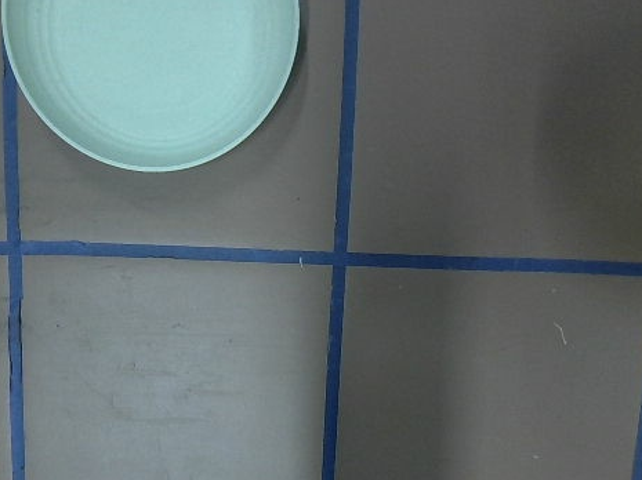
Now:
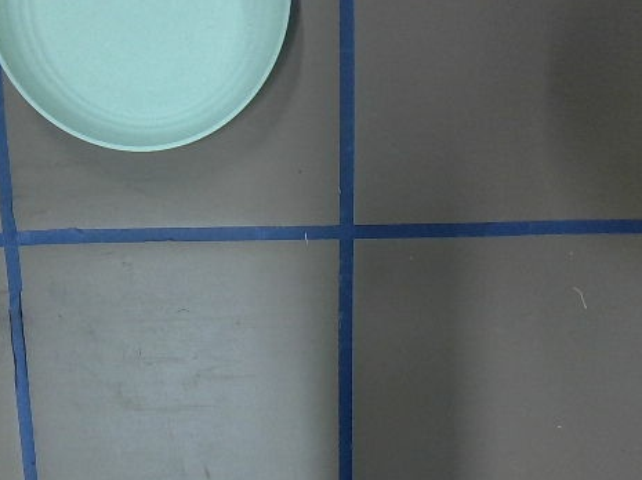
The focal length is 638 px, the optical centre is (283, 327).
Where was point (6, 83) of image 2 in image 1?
[20, 98]
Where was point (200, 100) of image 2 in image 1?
[207, 125]
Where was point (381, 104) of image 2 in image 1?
[379, 139]
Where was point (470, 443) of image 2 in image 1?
[449, 469]
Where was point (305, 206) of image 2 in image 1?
[302, 232]
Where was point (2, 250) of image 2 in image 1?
[5, 258]
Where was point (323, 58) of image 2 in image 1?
[326, 93]
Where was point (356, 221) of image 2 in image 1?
[350, 249]
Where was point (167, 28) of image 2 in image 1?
[179, 55]
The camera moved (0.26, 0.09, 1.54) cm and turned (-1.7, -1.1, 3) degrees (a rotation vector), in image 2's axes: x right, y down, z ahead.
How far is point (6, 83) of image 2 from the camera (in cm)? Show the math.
In image 1: (20, 98)
Lens distortion: small
Corrected for the turn = (20, 98) rotated by (1.7, 1.1, -3) degrees = (19, 92)
Shift in x = 19 - 6 = 13 px
Pixels from centre = 19 - 283 = -264 px
Depth = (focal length * move right - pixels from centre * move ahead) / shift = (638 * 0.26 - (-264) * 1.54) / 13 = (165.88 - (-406.56)) / 13 = 572.44 / 13 = 44.0 cm
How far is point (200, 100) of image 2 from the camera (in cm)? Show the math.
In image 1: (207, 125)
Lens distortion: small
Corrected for the turn = (207, 125) rotated by (1.7, 1.1, -3) degrees = (208, 108)
Shift in x = 208 - 200 = 8 px, too small to triangulate
Depth by eye ≈ 43.5 cm
